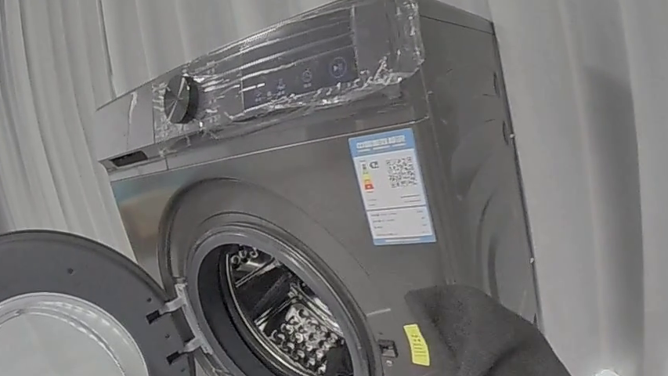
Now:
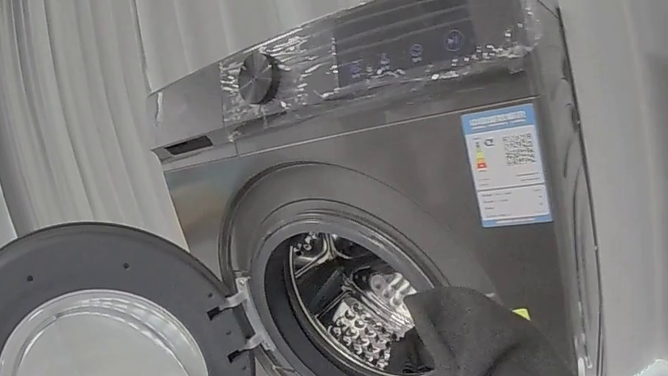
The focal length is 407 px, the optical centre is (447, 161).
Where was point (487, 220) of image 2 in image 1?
[377, 238]
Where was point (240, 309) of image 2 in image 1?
[179, 314]
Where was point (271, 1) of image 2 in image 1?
[227, 12]
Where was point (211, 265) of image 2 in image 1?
[152, 271]
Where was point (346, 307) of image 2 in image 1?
[293, 312]
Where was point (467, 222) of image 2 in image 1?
[361, 240]
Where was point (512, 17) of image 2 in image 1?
[391, 45]
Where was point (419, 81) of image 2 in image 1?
[310, 105]
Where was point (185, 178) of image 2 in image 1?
[127, 189]
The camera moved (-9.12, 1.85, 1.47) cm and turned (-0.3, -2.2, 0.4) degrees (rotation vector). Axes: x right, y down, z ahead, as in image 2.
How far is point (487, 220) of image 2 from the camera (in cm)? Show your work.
Same point in image 1: (377, 238)
Lens distortion: small
With the camera's turn undone = (377, 238) rotated by (0.3, 2.2, -0.4) degrees = (394, 236)
Parallax in x = 394 - 487 = -93 px
Pixels from centre = 394 - 447 = -53 px
Depth = (focal length · move right - pixels from centre · move ahead) / parallax = (407 · (-9.12) - (-53) · 1.47) / (-93) = (-3711.84 - (-77.91)) / (-93) = -3633.93 / (-93) = 39.1 cm
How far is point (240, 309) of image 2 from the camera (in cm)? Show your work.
Same point in image 1: (179, 314)
Lens distortion: too large to triangulate
Estimated depth ≈ 57.4 cm
